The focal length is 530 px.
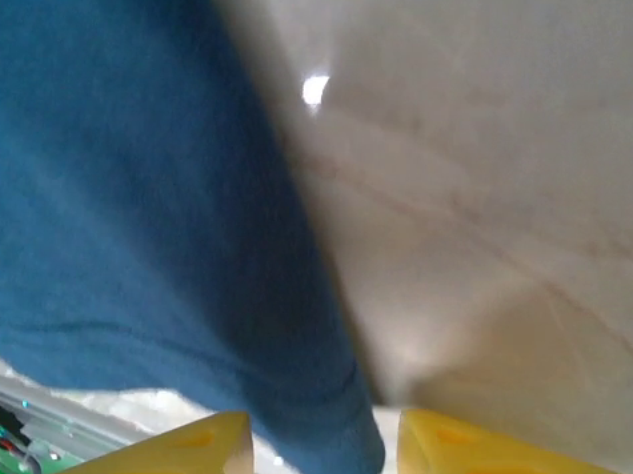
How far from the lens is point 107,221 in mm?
76

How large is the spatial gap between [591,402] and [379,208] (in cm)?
4.1

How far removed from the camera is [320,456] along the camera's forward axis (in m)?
0.099

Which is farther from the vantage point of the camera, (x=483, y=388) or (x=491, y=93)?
(x=483, y=388)

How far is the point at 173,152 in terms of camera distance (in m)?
0.063

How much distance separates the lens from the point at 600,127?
45 millimetres

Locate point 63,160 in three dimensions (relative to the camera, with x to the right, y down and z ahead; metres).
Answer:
(-0.034, -0.010, 0.071)

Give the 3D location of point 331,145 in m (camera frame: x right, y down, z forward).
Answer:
(0.002, -0.010, 0.060)

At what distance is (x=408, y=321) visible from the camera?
0.078 metres

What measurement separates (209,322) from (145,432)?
14.7cm

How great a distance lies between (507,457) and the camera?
0.232 feet

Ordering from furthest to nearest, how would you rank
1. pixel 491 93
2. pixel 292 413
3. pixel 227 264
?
pixel 292 413 → pixel 227 264 → pixel 491 93

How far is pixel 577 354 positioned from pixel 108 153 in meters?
0.066

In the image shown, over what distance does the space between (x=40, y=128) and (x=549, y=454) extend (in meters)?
0.081

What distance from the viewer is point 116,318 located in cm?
10.0

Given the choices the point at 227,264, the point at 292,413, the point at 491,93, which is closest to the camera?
the point at 491,93

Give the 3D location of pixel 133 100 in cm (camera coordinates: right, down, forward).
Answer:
(-2.1, -1.6, 6.0)

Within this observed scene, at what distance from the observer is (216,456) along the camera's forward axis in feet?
0.237

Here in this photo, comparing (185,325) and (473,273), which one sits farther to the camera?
(185,325)

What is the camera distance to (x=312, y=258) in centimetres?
7.2

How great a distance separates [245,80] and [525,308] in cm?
4.3

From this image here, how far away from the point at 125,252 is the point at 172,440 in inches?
1.15

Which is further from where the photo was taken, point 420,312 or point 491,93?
point 420,312
